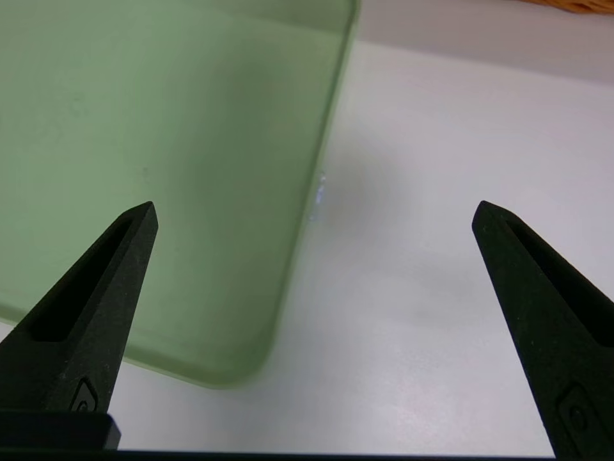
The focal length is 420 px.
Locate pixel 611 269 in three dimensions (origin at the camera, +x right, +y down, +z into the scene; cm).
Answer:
(17.2, 2.2, 24.6)

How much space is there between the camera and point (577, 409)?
7.7cm

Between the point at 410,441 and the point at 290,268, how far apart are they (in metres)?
0.121

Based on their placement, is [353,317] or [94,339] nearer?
[94,339]

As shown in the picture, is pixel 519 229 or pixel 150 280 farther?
pixel 150 280

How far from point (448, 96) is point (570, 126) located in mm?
72

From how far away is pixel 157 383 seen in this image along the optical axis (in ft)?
0.828

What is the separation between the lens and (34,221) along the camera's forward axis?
0.263 meters

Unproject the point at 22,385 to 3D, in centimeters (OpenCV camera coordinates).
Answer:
(-4.4, 2.4, 6.0)

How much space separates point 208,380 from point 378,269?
124mm

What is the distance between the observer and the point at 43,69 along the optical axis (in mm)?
271

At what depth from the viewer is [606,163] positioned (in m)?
0.251

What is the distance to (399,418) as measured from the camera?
0.244m

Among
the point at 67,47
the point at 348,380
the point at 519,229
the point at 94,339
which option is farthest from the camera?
the point at 67,47

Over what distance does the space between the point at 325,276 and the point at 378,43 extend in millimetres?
149

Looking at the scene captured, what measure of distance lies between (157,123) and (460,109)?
0.623 feet

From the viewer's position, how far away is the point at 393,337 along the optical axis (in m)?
0.248

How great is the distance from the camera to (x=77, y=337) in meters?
0.070

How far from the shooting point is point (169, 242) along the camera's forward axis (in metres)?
0.258

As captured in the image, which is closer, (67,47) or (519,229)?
(519,229)

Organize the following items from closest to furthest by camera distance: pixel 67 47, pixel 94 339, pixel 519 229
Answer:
pixel 94 339 < pixel 519 229 < pixel 67 47

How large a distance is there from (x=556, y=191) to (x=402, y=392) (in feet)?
0.484

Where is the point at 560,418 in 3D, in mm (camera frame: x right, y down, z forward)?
(48, 36, 82)
